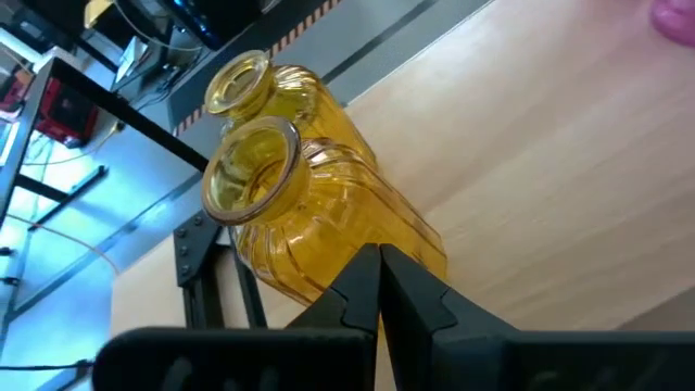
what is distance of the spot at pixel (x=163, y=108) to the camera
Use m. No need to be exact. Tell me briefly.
2.3 meters or so.
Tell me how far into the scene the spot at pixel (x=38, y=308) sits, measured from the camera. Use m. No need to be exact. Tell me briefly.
It's 2.0 meters away.
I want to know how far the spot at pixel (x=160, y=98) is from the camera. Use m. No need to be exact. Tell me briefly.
It's 2.4 meters away.
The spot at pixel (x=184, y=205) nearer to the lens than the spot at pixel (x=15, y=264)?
Yes.
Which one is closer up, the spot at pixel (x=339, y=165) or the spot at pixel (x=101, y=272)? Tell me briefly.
The spot at pixel (x=339, y=165), by the look of it.
